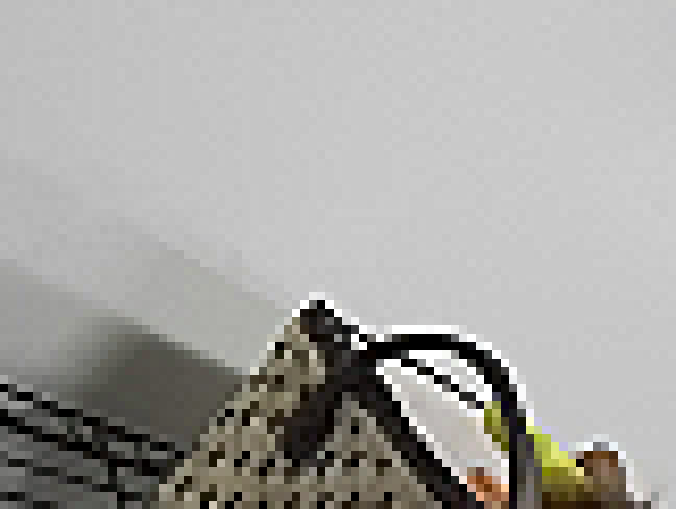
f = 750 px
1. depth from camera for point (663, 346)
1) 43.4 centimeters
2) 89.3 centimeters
2
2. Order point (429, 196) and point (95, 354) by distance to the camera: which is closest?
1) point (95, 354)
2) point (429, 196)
1
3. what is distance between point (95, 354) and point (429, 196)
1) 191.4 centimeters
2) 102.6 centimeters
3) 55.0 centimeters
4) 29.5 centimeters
4
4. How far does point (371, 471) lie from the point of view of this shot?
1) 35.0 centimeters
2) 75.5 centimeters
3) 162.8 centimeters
1
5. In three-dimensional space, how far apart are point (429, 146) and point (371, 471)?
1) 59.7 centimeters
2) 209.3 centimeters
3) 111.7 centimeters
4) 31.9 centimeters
4
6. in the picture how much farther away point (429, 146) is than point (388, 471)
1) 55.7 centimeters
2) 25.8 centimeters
2
